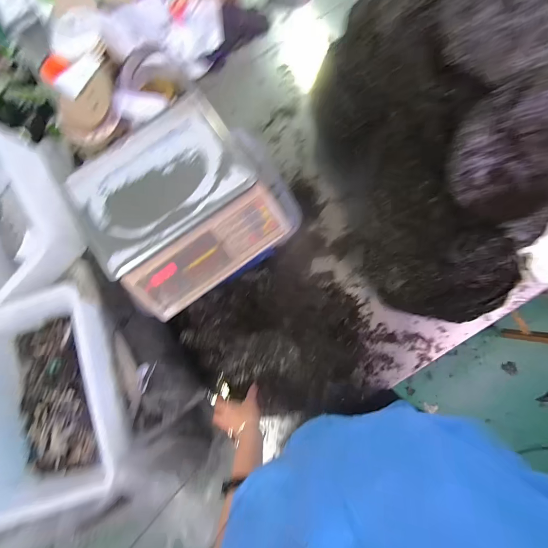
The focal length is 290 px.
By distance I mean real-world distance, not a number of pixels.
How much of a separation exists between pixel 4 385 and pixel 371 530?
29.90 inches

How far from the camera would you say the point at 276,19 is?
89.6 centimetres

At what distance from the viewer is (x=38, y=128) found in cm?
131.7

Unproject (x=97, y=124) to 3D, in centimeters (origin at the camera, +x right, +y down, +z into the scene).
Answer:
(-42.4, -35.7, 69.4)

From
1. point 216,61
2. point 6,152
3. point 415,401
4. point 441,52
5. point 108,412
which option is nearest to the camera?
point 441,52

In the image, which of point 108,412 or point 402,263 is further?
point 402,263

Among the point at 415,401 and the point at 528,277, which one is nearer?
the point at 528,277

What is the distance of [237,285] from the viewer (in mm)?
717

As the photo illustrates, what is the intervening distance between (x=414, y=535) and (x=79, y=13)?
1.20 m

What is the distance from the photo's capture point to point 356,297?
0.74 meters

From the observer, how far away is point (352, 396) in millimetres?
707

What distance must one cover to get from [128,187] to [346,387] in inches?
25.41

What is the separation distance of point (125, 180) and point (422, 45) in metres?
0.53

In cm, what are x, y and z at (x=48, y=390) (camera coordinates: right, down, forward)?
(-45.6, 23.6, 58.6)

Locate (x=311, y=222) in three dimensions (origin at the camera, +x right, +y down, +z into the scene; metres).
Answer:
(0.101, -0.138, 0.773)

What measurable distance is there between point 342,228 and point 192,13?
80.9cm

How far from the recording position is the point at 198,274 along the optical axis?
57.2cm

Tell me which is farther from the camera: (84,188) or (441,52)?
(84,188)

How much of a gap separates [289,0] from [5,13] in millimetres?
948

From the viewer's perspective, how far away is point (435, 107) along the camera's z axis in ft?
1.52

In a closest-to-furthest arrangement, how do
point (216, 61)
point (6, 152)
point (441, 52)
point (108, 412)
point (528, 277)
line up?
point (441, 52)
point (108, 412)
point (6, 152)
point (528, 277)
point (216, 61)

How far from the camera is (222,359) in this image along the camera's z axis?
27.90 inches

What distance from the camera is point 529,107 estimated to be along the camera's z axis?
0.42 m
